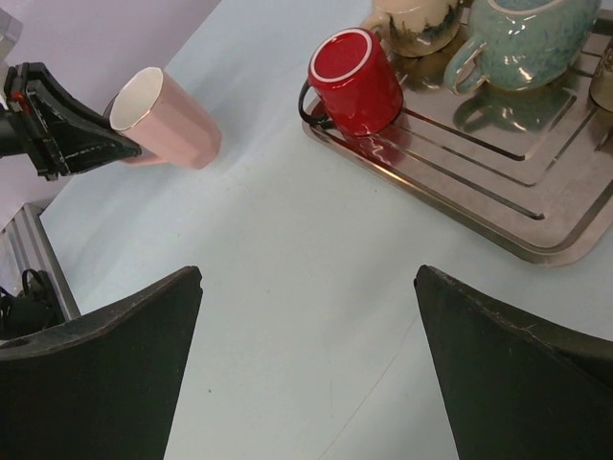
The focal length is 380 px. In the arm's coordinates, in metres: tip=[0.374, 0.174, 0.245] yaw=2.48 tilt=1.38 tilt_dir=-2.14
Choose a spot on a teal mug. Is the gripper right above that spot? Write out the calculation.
Teal mug: at (522, 43)
Where the gripper would land: (415, 355)
Offset right in the picture ≈ 0.139 m
Offset up in the picture ≈ 0.240 m
Picture right, in the arm's axes = (cos(yaw), sin(yaw)) = (cos(2.48), sin(2.48)) = (-0.789, 0.614)
Picture up, in the arm's axes = (-sin(yaw), cos(yaw)) = (-0.614, -0.789)
Move = offset right × picture right + offset up × picture up = 0.139 × (-0.789, 0.614) + 0.240 × (-0.614, -0.789) = (-0.257, -0.104) m
New position = tip + move = (0.374, 0.174) + (-0.257, -0.104) = (0.117, 0.070) m
Distance to move = √((-0.257)² + (-0.104)²) = 0.277 m
Lined up (within 0.02 m)? 0.277 ≥ 0.02, so no
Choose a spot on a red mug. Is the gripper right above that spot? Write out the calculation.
Red mug: at (356, 81)
Where the gripper would land: (415, 355)
Offset right in the picture ≈ -0.010 m
Offset up in the picture ≈ 0.255 m
Picture right, in the arm's axes = (cos(yaw), sin(yaw)) = (cos(2.48), sin(2.48)) = (-0.789, 0.614)
Picture up, in the arm's axes = (-sin(yaw), cos(yaw)) = (-0.614, -0.789)
Move = offset right × picture right + offset up × picture up = -0.010 × (-0.789, 0.614) + 0.255 × (-0.614, -0.789) = (-0.149, -0.207) m
New position = tip + move = (0.374, 0.174) + (-0.149, -0.207) = (0.225, -0.033) m
Distance to move = √((-0.149)² + (-0.207)²) = 0.255 m
Lined up (within 0.02 m)? 0.255 ≥ 0.02, so no
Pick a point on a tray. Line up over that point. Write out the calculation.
Tray: at (498, 193)
Where the gripper would land: (415, 355)
Offset right in the picture ≈ 0.097 m
Offset up in the picture ≈ 0.139 m
Picture right, in the arm's axes = (cos(yaw), sin(yaw)) = (cos(2.48), sin(2.48)) = (-0.789, 0.614)
Picture up, in the arm's axes = (-sin(yaw), cos(yaw)) = (-0.614, -0.789)
Move = offset right × picture right + offset up × picture up = 0.097 × (-0.789, 0.614) + 0.139 × (-0.614, -0.789) = (-0.162, -0.050) m
New position = tip + move = (0.374, 0.174) + (-0.162, -0.050) = (0.212, 0.124) m
Distance to move = √((-0.162)² + (-0.050)²) = 0.170 m
Lined up already (within 0.02 m)? 0.170 ≥ 0.02, so no
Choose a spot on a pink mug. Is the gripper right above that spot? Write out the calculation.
Pink mug: at (168, 119)
Where the gripper would land: (415, 355)
Offset right in the picture ≈ -0.210 m
Offset up in the picture ≈ 0.242 m
Picture right, in the arm's axes = (cos(yaw), sin(yaw)) = (cos(2.48), sin(2.48)) = (-0.789, 0.614)
Picture up, in the arm's axes = (-sin(yaw), cos(yaw)) = (-0.614, -0.789)
Move = offset right × picture right + offset up × picture up = -0.210 × (-0.789, 0.614) + 0.242 × (-0.614, -0.789) = (0.017, -0.320) m
New position = tip + move = (0.374, 0.174) + (0.017, -0.320) = (0.391, -0.146) m
Distance to move = √(0.017² + (-0.320)²) = 0.320 m
Lined up (within 0.02 m)? 0.320 ≥ 0.02, so no
